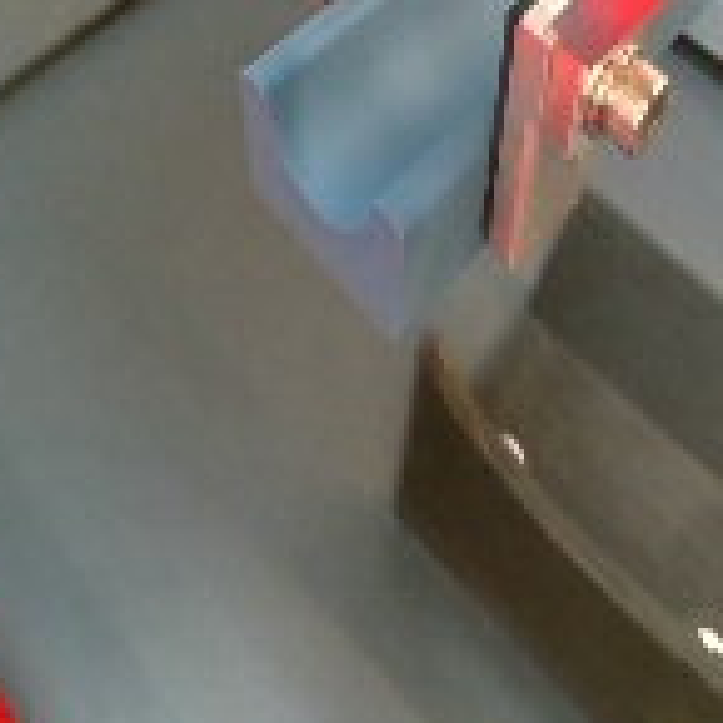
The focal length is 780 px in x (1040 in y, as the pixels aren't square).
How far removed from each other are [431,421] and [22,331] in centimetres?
15.8

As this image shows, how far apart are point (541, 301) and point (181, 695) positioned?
15.7cm

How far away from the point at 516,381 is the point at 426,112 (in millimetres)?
142

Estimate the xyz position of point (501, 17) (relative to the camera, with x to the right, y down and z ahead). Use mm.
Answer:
(29, -53, 157)

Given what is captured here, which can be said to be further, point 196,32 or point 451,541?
point 196,32

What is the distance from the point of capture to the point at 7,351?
10.95 inches

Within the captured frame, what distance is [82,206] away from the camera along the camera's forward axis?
1.003 feet

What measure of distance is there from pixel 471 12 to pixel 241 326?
15.4cm

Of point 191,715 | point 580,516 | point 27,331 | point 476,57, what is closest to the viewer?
point 476,57

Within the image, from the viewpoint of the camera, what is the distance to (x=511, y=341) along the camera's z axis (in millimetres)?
283

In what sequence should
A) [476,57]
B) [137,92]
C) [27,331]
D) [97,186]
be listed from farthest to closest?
[137,92], [97,186], [27,331], [476,57]

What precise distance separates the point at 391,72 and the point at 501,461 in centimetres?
8.8

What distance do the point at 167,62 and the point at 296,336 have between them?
12.2 cm

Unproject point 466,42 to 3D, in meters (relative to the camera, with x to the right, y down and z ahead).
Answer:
(0.021, -0.048, 0.153)

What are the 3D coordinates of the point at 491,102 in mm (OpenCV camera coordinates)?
(22, -34, 132)

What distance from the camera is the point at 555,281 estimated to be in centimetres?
28.2

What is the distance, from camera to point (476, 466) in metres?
0.207

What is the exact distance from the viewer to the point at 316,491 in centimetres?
26.4

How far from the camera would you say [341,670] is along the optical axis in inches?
9.48

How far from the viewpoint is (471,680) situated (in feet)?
0.793

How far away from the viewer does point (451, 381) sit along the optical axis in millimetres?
202

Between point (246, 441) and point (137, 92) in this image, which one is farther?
point (137, 92)

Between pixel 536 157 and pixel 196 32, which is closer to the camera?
pixel 536 157
